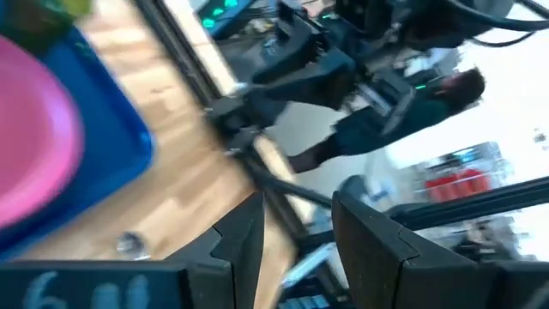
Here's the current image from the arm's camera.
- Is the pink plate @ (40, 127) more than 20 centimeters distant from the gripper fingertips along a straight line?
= yep
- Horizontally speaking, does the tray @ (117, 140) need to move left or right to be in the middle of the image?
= right
